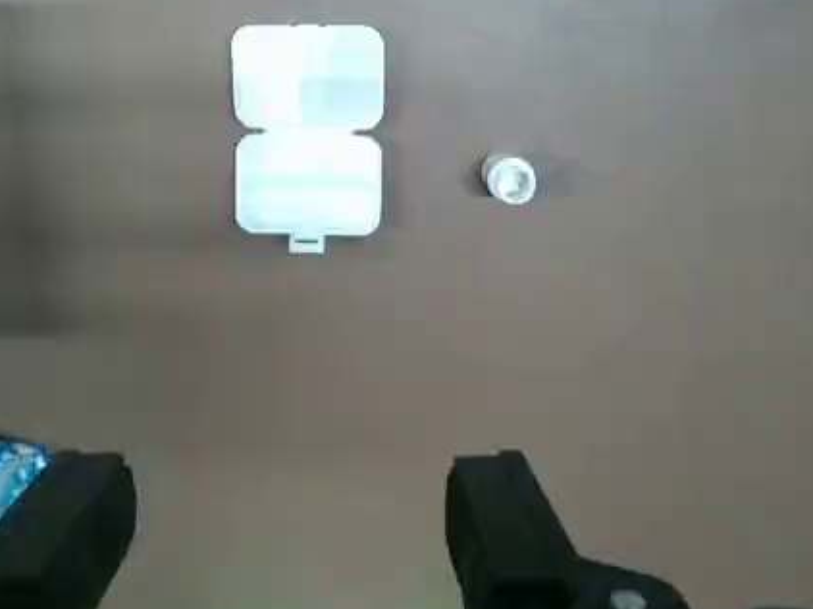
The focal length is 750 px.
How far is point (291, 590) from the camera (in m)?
0.688
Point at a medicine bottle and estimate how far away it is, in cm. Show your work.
Location: (509, 180)
Edges: (480, 171), (536, 185)
Size in the image = √((536 − 480)² + (185 − 171)²) = 58 px
Real size ≈ 4.1 cm
Depth = focal length × real size / size in the image = 750 × 4.1 / 58 = 53.0 cm
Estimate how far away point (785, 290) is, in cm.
59.3
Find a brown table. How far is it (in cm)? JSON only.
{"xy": [353, 344], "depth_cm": 61.7}
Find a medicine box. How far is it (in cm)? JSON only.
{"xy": [309, 132], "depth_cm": 55.6}
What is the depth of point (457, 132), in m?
0.567
